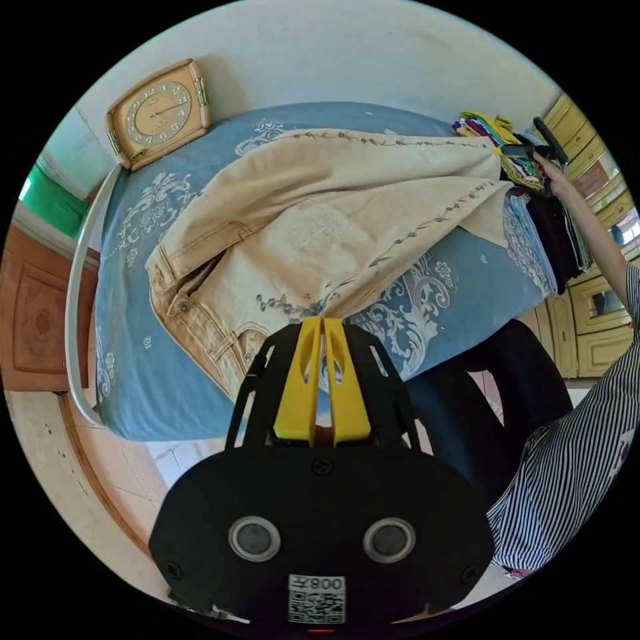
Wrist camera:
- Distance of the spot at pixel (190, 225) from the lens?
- The depth is 201 millimetres.
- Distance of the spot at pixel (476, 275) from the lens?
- The depth is 335 millimetres.
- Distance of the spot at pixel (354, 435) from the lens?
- The depth is 61 millimetres.
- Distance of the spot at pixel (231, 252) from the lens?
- The depth is 276 millimetres.
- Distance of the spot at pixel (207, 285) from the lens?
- The depth is 273 millimetres.
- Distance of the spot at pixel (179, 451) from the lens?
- The depth is 722 millimetres.
